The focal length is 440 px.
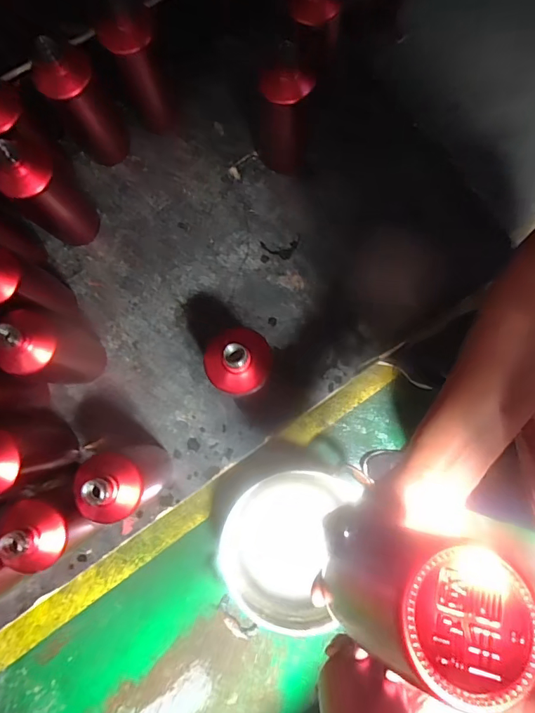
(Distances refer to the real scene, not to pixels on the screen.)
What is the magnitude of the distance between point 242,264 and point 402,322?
29.3cm

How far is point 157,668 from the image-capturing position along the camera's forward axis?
1.132 metres

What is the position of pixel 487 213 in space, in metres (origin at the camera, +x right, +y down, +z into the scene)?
(0.358, -0.232, 0.719)

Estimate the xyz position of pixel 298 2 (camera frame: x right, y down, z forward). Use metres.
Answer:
(0.039, -0.457, 0.572)

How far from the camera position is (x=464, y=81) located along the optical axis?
140.9 cm

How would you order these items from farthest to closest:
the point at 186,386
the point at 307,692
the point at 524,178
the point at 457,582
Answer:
the point at 524,178 > the point at 307,692 > the point at 186,386 > the point at 457,582

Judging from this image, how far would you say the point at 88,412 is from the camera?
2.225 ft

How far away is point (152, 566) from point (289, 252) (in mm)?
911

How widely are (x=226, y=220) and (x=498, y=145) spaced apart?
3.217 ft

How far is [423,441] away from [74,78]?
1.986 feet

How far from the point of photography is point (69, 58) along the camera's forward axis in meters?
0.554

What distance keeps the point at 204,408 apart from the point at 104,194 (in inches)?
15.35

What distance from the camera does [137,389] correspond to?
0.686 meters

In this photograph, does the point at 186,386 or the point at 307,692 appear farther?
the point at 307,692

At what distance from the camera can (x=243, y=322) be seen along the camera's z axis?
0.701 metres

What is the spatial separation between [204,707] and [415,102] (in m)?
1.843

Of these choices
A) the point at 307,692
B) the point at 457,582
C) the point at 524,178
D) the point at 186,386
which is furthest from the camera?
the point at 524,178

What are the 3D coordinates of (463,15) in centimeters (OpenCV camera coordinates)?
(59.4, -103.3, 134.1)

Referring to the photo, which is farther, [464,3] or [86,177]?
[464,3]

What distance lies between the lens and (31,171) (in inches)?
21.54

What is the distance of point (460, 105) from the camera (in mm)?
1438

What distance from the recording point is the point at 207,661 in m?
1.131

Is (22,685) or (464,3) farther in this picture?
(464,3)
